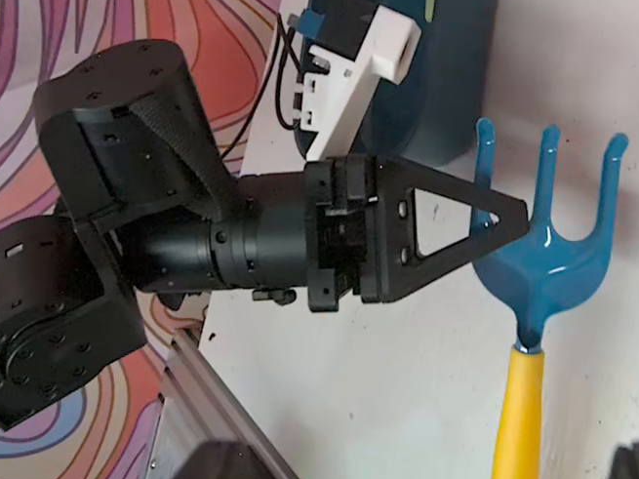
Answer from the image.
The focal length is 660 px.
(1) Tell me the distance from the viewpoint to the spot at (137, 242).
Solution: Its depth is about 357 mm.
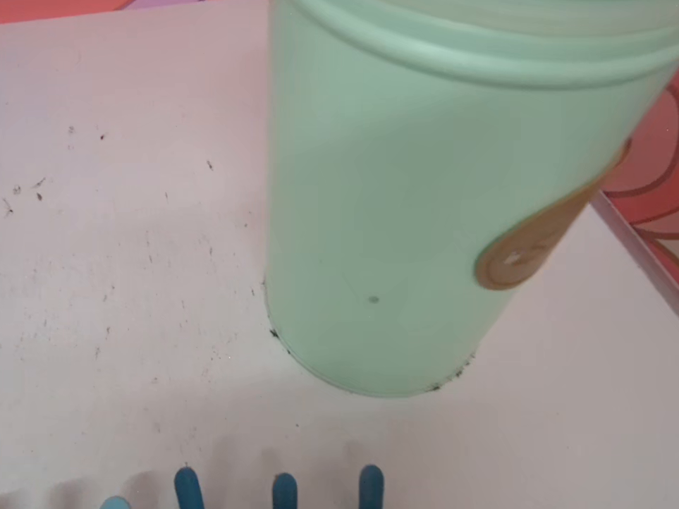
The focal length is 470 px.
(2) Tell me the distance from the viewpoint to the spot at (596, 170).
Solution: Its depth is about 137 mm.
